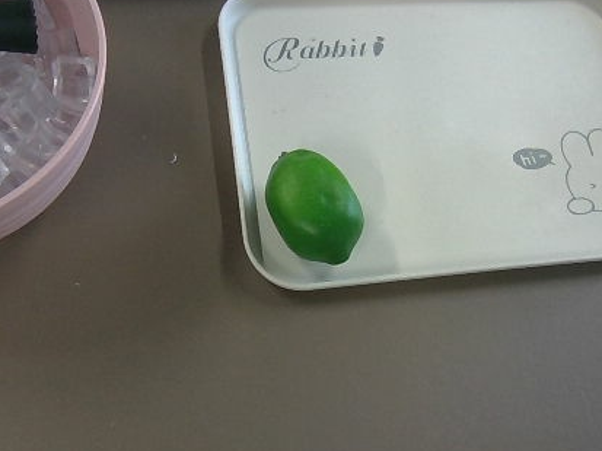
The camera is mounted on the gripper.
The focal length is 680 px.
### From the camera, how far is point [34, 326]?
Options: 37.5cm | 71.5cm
37.5cm

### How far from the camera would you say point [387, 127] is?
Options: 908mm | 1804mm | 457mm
457mm

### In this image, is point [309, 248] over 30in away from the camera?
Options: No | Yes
No

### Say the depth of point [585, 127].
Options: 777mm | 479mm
479mm

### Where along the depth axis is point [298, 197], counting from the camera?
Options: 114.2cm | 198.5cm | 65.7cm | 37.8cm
37.8cm

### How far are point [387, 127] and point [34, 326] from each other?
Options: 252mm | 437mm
252mm

